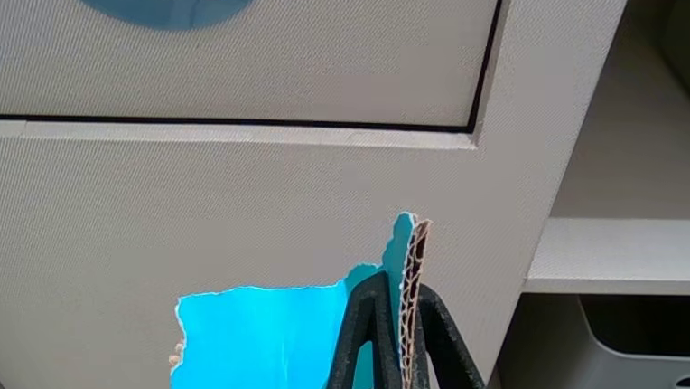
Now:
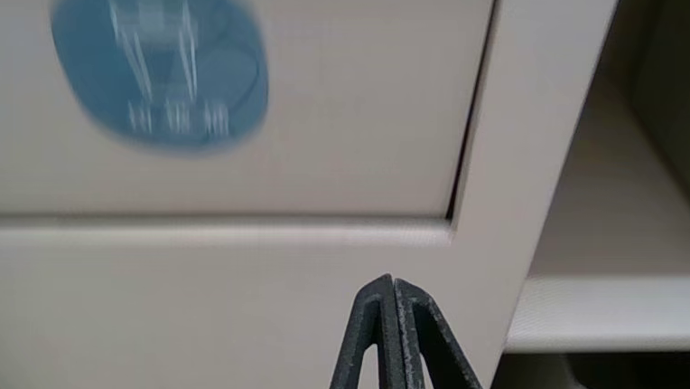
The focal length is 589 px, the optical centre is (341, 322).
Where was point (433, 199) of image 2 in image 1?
[453, 106]
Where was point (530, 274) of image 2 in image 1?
[554, 210]
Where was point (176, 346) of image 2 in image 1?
[162, 278]
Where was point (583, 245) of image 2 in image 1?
[609, 188]
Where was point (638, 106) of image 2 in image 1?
[668, 48]
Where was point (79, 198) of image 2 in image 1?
[49, 94]
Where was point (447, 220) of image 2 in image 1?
[468, 132]
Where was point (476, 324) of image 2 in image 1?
[495, 259]
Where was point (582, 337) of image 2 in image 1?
[609, 281]
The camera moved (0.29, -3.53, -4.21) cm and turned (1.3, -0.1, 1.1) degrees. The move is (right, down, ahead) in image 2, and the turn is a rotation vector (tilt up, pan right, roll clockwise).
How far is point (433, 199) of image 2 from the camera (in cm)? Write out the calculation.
In image 1: (453, 106)
Lens distortion: small
With the camera's turn undone = (453, 106) rotated by (-1.3, 0.1, -1.1) degrees = (449, 119)
Parallax in y = 119 − 199 = -80 px
Pixels from centre = 119 − 322 = -203 px
Depth = (focal length × move down − pixels from centre × move ahead) ÷ parallax = (589 × (-3.53) − (-203) × (-4.21)) ÷ (-80) = (-2079.17 − 854.63) ÷ (-80) = -2933.8 ÷ (-80) = 36.7 cm
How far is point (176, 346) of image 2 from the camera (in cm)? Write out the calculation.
In image 1: (162, 278)
Lens distortion: small
With the camera's turn undone = (162, 278) rotated by (-1.3, 0.1, -1.1) degrees = (163, 295)
Parallax in y = 295 − 346 = -51 px
Pixels from centre = 295 − 322 = -27 px
Depth = (focal length × move down − pixels from centre × move ahead) ÷ parallax = (589 × (-3.53) − (-27) × (-4.21)) ÷ (-51) = (-2079.17 − 113.67) ÷ (-51) = -2192.84 ÷ (-51) = 43.0 cm
